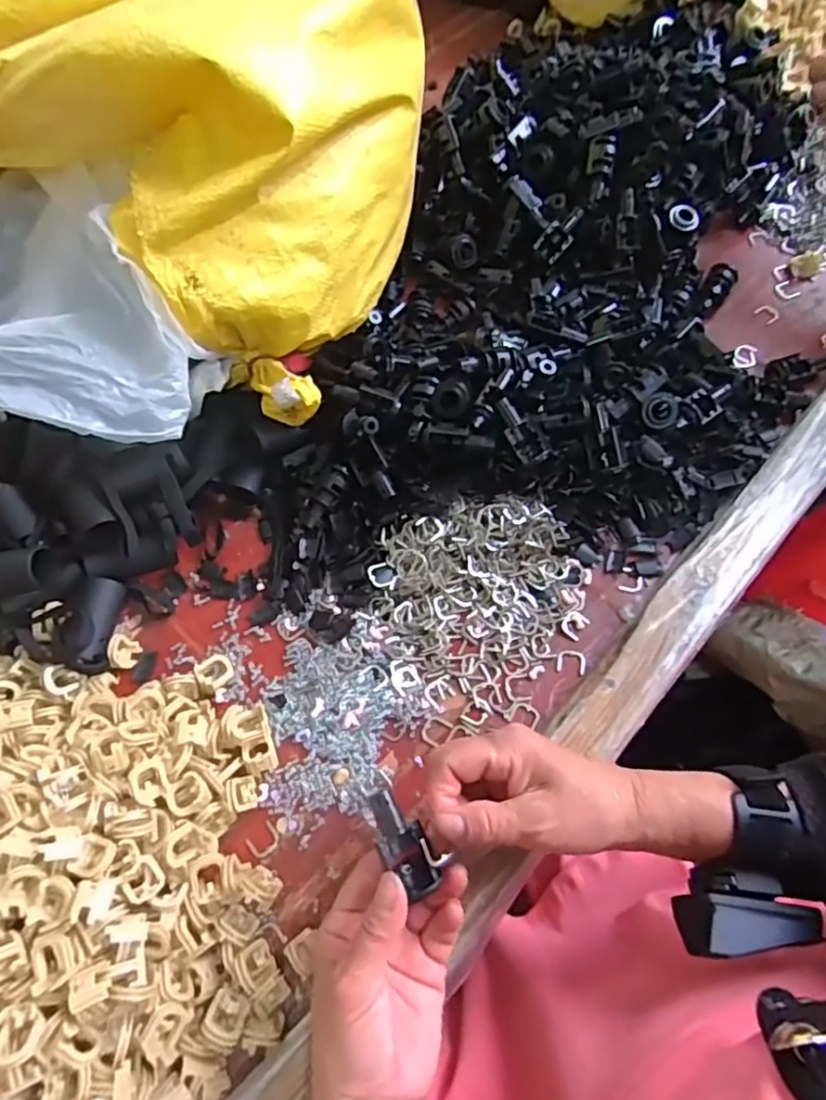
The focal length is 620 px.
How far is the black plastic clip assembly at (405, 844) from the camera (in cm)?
31.7
